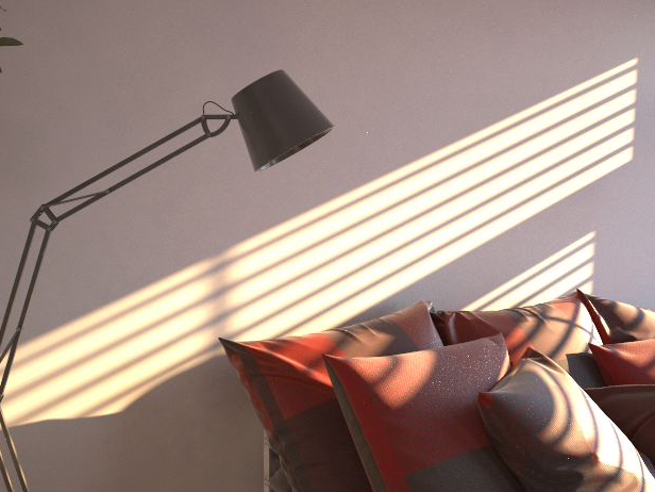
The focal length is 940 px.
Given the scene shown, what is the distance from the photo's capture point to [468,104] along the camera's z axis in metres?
3.11

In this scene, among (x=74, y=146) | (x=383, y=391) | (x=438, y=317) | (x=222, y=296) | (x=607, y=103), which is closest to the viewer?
(x=383, y=391)

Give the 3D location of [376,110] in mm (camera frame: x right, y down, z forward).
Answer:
(150, -408, 2892)

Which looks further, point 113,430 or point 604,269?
point 604,269

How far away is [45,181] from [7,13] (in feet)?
1.29

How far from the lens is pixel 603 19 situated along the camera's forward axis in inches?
136

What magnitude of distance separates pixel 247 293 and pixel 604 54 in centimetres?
169

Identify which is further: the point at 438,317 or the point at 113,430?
the point at 438,317

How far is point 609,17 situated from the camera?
3.47m

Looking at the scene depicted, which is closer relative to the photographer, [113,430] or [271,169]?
[113,430]

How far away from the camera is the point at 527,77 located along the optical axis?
3.25m

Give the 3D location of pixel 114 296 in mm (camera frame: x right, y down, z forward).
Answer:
(-550, 131, 2439)

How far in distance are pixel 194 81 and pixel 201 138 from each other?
1.88 feet

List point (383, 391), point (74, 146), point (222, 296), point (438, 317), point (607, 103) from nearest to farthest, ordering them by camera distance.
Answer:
point (383, 391) → point (74, 146) → point (222, 296) → point (438, 317) → point (607, 103)

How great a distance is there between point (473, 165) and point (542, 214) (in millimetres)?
378

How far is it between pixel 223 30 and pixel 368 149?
0.57 meters

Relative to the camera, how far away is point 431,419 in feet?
7.31

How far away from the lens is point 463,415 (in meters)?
2.29

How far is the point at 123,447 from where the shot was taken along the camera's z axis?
2.47 meters

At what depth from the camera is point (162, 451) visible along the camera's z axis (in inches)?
99.8

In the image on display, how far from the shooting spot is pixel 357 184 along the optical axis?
2866 mm

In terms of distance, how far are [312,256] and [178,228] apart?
1.44 ft

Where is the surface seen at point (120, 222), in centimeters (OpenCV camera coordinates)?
(-53, -6, 244)
